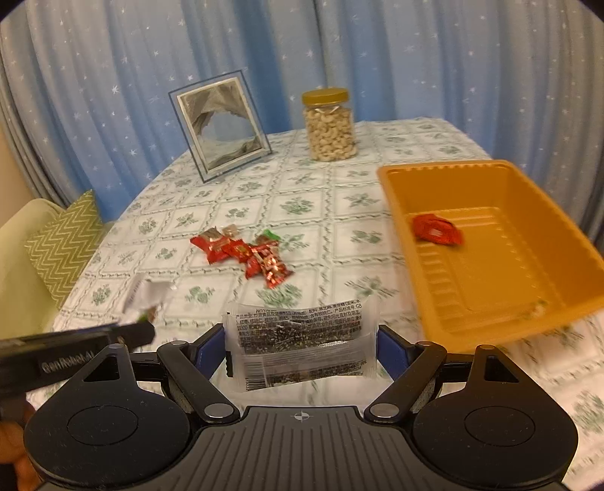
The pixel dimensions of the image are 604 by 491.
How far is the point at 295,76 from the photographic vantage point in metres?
0.659

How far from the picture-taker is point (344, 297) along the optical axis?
0.284 meters

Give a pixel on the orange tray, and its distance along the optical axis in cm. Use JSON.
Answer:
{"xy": [490, 279], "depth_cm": 25.8}

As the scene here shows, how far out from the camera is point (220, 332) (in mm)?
119

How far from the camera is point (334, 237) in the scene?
0.359m

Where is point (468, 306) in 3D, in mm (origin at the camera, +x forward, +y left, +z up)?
(242, -166, -44)

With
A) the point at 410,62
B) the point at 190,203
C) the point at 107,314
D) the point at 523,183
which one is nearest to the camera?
the point at 523,183

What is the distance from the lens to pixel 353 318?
12.9 centimetres

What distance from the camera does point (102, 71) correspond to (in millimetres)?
635

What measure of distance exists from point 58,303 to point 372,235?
3.619 ft

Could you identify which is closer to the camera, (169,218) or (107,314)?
(107,314)

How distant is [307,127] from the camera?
0.520 m

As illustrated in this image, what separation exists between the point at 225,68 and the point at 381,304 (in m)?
0.804

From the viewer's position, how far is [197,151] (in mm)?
527

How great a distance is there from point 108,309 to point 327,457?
41.0 cm

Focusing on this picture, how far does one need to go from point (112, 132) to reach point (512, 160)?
4.763 feet

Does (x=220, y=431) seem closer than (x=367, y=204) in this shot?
Yes

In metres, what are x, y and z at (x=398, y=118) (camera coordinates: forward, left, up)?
(0.735, -0.292, 0.429)
